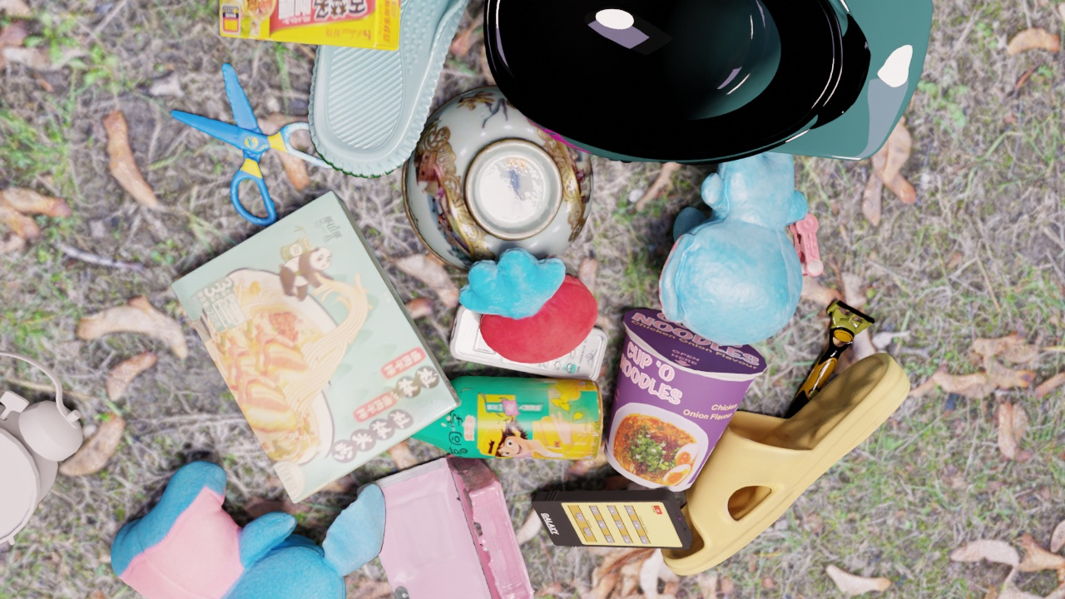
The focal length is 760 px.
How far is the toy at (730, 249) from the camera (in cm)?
62.0
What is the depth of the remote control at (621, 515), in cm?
65.8
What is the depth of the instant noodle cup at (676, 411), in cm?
64.1
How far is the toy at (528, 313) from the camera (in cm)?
59.0
